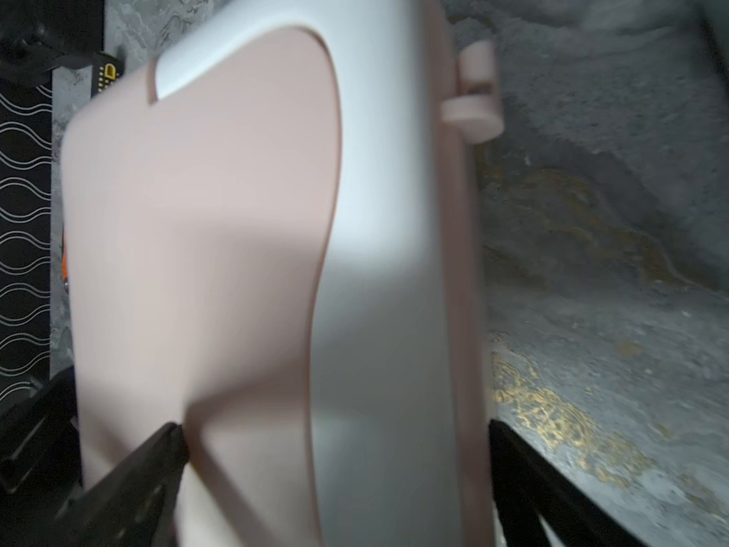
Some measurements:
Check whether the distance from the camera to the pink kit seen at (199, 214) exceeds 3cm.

yes

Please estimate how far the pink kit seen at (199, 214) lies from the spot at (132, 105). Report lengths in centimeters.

4.4cm

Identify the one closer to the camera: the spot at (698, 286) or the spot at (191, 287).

the spot at (191, 287)

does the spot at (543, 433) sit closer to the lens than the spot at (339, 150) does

no

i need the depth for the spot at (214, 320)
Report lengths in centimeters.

8.1cm

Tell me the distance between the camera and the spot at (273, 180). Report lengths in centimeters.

6.8cm

